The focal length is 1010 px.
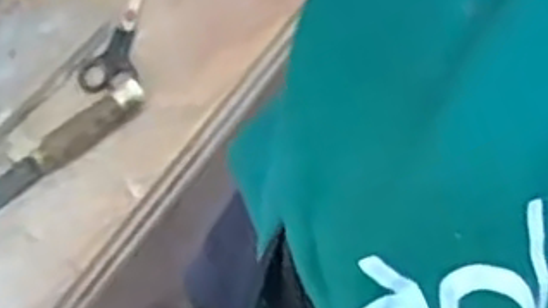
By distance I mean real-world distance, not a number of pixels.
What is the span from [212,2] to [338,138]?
2.123 feet

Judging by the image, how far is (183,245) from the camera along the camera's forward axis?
1.42 m

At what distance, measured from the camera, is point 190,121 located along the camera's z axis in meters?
1.00

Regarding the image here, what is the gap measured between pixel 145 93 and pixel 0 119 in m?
0.14

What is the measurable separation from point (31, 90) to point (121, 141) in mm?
100

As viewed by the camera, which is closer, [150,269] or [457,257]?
[457,257]

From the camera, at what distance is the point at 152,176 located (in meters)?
0.95

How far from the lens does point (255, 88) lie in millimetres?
1023

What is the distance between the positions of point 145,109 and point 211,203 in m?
0.47

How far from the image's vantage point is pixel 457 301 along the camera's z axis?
1.151 ft

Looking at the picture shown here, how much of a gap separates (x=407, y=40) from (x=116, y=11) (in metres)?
0.69

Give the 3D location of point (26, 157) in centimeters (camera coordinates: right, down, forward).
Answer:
(-22.5, 0.3, 94.0)

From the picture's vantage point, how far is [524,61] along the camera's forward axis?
0.976 feet

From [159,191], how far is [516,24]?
68.5 centimetres

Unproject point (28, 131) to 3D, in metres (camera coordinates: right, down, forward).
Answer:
(-0.229, -0.021, 0.961)

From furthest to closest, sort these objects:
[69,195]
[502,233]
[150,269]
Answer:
[150,269] → [69,195] → [502,233]

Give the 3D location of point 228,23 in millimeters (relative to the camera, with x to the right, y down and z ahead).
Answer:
(-46, -133, 1025)

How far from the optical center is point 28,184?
3.073ft

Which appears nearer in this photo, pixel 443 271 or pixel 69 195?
pixel 443 271

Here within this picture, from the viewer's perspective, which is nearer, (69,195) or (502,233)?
(502,233)

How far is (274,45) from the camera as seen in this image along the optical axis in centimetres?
103.0

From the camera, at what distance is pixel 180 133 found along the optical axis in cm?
99.7

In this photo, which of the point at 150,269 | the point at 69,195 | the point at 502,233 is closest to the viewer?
the point at 502,233
